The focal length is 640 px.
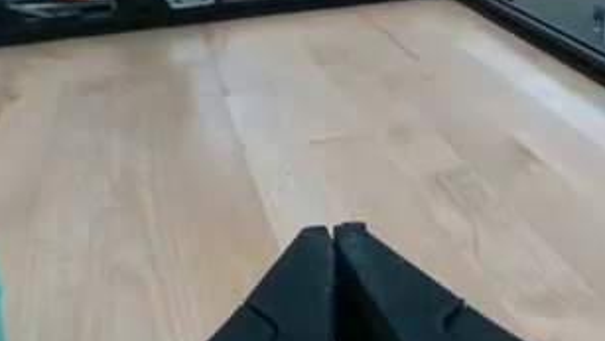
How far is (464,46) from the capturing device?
0.620m

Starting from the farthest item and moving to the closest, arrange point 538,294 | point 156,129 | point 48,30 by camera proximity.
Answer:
point 48,30 > point 156,129 > point 538,294

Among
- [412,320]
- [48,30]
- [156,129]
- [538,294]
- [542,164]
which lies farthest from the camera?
[48,30]

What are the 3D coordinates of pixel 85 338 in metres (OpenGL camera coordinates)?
(-0.104, -0.080, -0.300)

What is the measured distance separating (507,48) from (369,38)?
13.3 centimetres

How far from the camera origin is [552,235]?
1.184ft

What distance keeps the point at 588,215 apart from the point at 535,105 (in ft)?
0.487

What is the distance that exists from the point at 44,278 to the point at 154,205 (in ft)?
0.271

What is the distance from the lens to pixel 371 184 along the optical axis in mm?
411

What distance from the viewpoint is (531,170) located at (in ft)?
1.378

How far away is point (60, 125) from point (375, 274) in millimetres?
464

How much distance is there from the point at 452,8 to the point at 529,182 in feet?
1.229

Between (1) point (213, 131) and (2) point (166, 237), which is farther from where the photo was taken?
(1) point (213, 131)

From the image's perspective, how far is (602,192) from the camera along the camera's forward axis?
395mm

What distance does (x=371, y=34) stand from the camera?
65.9 cm

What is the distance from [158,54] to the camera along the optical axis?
2.067ft

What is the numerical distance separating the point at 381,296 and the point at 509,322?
0.251m

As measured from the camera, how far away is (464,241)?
0.359m

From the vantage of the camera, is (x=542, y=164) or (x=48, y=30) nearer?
(x=542, y=164)

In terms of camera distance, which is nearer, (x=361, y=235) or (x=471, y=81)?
(x=361, y=235)

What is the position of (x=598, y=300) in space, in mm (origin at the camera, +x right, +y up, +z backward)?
(142, -62, -317)

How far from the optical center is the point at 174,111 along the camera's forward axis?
0.513 metres

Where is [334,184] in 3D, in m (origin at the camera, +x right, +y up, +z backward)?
(0.020, -0.008, -0.412)
